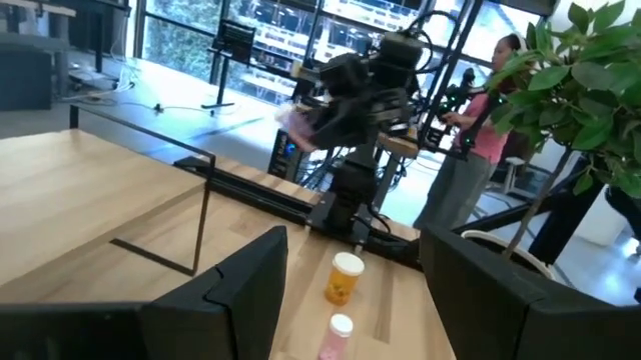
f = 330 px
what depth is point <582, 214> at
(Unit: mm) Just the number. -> 533
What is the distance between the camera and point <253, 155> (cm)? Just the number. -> 320.4
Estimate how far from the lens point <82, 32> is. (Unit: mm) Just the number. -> 3556
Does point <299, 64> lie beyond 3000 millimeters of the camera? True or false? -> True.
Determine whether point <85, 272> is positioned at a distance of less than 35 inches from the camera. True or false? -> True.
